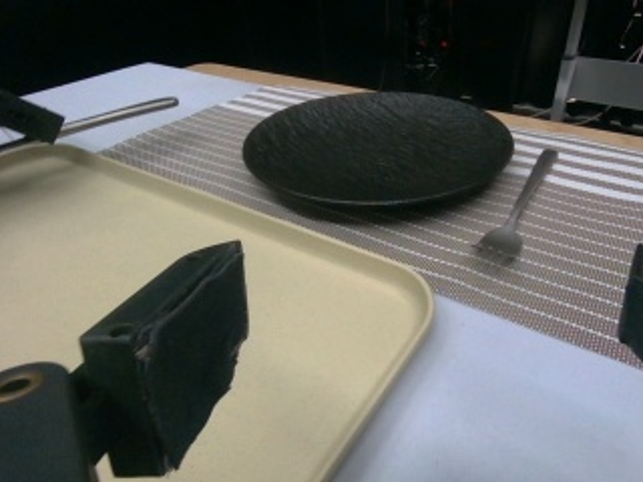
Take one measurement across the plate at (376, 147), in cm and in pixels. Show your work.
Real span ≈ 20.0 cm
Edge pixels: (244, 149), (511, 149)
Apparent span = 511 − 244 = 267 px
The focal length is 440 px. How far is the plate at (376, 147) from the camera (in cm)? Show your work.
Depth = focal length × real span / apparent span = 440 × 20.0 / 267 = 33.0 cm
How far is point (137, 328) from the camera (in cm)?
5.9
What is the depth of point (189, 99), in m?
0.496
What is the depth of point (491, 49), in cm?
174.6
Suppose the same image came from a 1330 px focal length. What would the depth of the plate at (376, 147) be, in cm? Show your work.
Depth = focal length × real span / apparent span = 1330 × 20.0 / 267 = 99.6 cm
